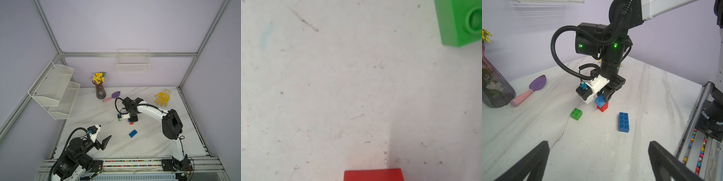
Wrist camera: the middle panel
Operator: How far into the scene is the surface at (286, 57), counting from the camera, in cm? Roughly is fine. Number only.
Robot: 12
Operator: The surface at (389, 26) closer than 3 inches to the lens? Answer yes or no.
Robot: no
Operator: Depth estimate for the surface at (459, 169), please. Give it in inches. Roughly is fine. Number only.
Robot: 5
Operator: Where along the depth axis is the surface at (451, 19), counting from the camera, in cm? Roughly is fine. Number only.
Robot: 10
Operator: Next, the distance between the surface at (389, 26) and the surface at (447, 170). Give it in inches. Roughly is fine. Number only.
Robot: 3
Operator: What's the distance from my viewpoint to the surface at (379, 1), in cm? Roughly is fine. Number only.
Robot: 12
